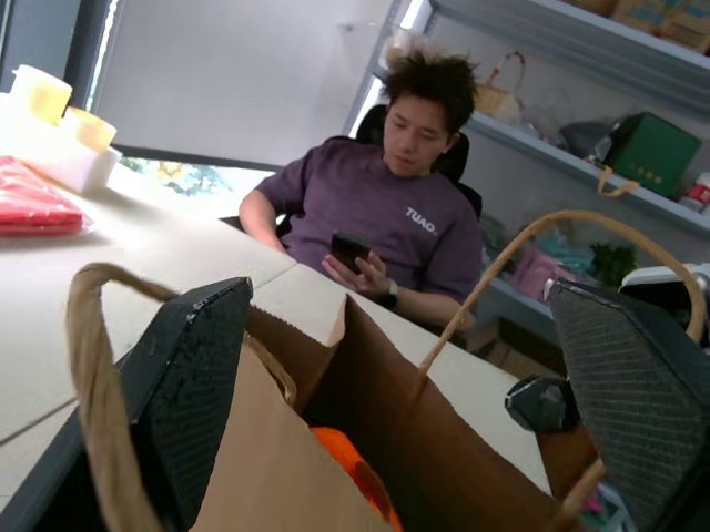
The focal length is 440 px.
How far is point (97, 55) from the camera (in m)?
0.856
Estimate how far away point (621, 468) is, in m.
0.075
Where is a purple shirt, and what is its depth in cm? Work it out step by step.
Pixel: (417, 222)
Endpoints: (262, 192), (480, 237)
Size in the image = sqrt((480 - 262)**2 + (237 - 192)**2) = 223 px
Physical size ~ 54.9 cm
Distance from the camera = focal length * physical size / size in the image = 440 * 54.9 / 223 = 108.3 cm
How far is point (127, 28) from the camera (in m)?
0.888
